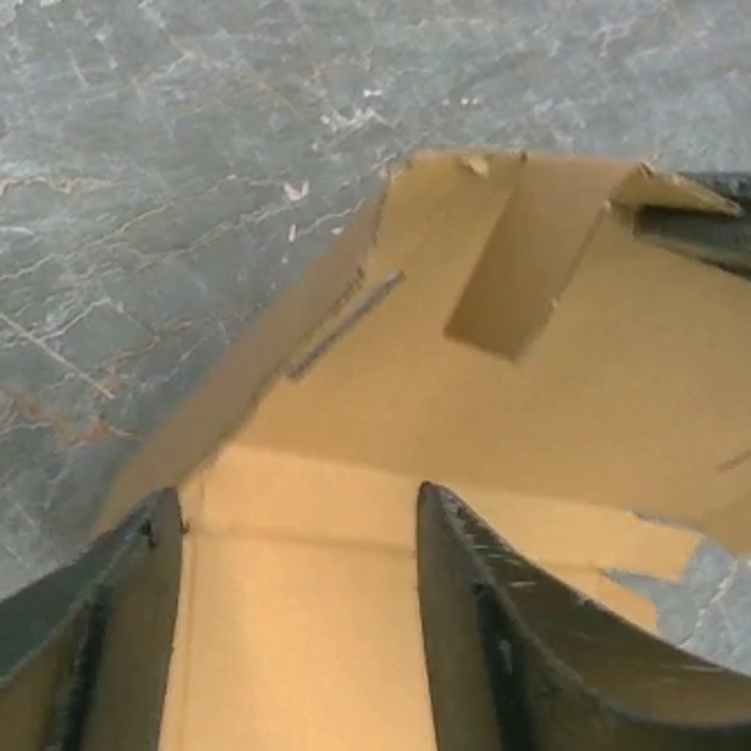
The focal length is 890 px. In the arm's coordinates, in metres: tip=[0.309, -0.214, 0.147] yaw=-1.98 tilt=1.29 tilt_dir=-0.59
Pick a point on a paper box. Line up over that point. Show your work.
Paper box: pixel (637, 352)
Going straight down, the gripper lands at: (59, 610)
Offset right in the picture ≈ 0.113 m
Offset up in the picture ≈ 0.060 m
Picture right, in the arm's axes = (cos(yaw), sin(yaw)) = (cos(-1.98), sin(-1.98)) = (-0.398, -0.917)
Picture up, in the arm's axes = (-sin(yaw), cos(yaw)) = (0.917, -0.398)
Move = offset right × picture right + offset up × picture up = 0.113 × (-0.398, -0.917) + 0.060 × (0.917, -0.398) = (0.010, -0.128) m
Goal = tip + move = (0.309, -0.214) + (0.010, -0.128) = (0.319, -0.342) m
Length of the move = √(0.010² + (-0.128)²) = 0.128 m
Already lined up (within 0.02 m)? 0.128 ≥ 0.02, so no
